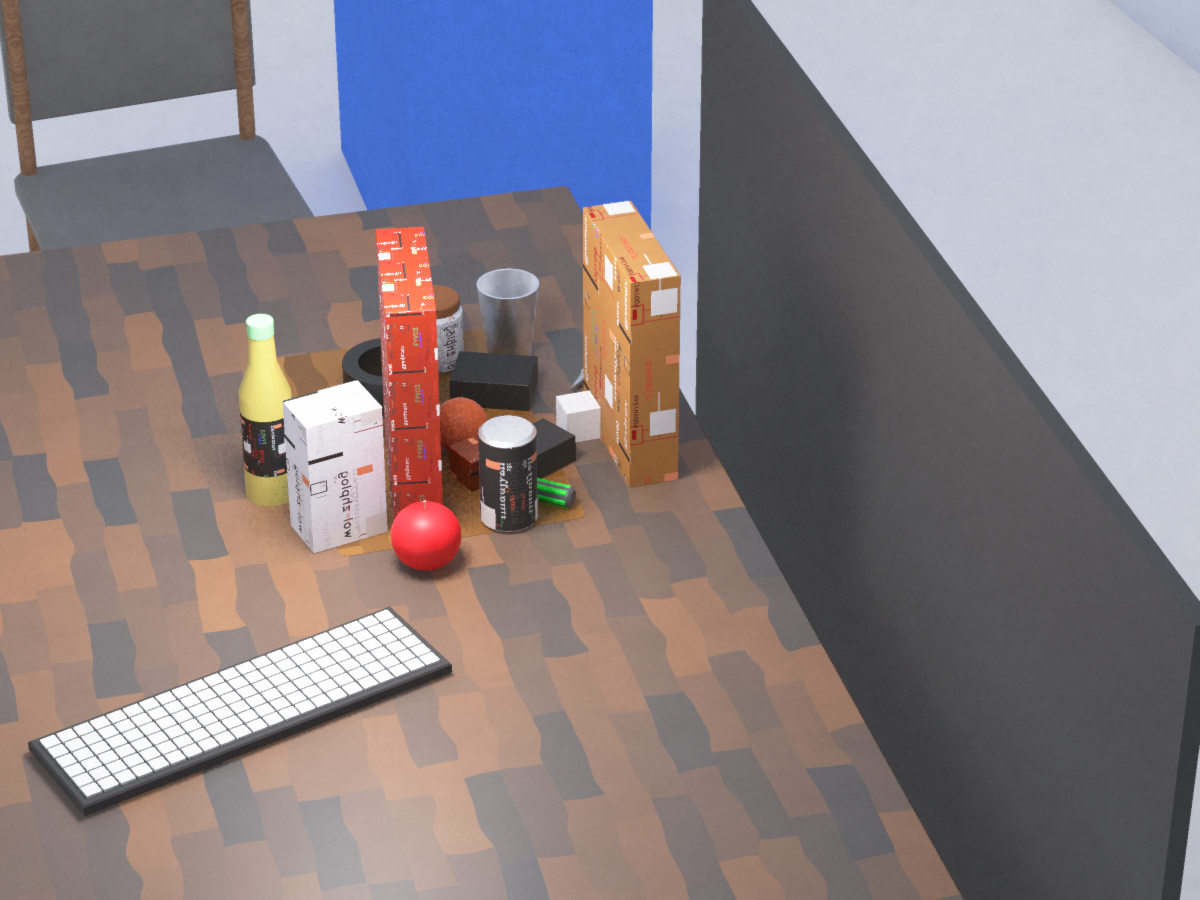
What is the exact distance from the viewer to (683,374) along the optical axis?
18.174 feet

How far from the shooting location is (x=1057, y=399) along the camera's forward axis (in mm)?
5465

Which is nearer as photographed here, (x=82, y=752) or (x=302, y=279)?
(x=82, y=752)

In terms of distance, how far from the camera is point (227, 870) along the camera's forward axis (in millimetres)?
3036

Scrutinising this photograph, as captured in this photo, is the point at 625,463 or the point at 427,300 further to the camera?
the point at 625,463

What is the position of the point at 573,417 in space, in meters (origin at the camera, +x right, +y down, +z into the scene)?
(-0.032, -0.039, 3.684)

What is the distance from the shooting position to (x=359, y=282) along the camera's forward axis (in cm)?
403.6

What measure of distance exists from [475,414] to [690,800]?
2.284 ft

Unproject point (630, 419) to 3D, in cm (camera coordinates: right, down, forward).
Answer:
(3.5, -3.5, 356.8)

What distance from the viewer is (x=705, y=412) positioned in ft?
14.692

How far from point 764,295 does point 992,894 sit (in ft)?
3.086

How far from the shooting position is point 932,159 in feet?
20.520

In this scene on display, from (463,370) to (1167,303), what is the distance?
7.664ft

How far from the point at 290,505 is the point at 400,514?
152 mm

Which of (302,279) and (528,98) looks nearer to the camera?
(302,279)

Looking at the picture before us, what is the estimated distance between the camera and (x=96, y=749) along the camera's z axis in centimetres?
317.2

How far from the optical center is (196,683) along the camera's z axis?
10.720 ft
